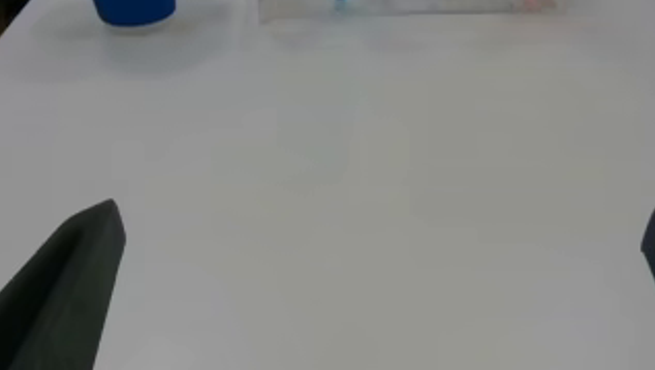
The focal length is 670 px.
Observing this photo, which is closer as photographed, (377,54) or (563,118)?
(563,118)

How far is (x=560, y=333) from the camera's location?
0.28 m

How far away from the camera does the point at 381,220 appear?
34.0 cm

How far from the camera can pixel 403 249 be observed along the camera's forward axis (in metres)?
0.32

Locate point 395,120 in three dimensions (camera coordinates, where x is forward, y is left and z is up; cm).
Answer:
(41.3, -4.2, 3.8)

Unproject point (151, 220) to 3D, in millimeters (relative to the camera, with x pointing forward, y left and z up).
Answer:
(344, 90, -18)

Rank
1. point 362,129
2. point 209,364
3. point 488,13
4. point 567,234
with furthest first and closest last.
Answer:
point 488,13, point 362,129, point 567,234, point 209,364

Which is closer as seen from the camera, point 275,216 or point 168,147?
point 275,216

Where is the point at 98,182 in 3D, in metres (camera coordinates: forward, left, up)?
(0.369, 0.126, 0.001)

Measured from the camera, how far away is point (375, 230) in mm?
335

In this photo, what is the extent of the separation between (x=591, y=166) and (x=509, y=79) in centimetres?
10.1

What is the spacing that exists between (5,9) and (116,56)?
190.5cm

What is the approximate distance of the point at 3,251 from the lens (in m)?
0.33

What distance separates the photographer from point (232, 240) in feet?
1.08

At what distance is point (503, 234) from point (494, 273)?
2.8cm

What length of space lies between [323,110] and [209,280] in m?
0.15

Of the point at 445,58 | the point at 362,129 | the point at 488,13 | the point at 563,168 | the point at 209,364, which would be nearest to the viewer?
the point at 209,364

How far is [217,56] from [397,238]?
0.22m

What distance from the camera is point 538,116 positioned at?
414mm

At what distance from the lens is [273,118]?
41.7 cm

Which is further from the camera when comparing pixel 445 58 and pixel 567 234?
pixel 445 58

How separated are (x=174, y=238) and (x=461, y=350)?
0.494ft

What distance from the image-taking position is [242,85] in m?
0.45
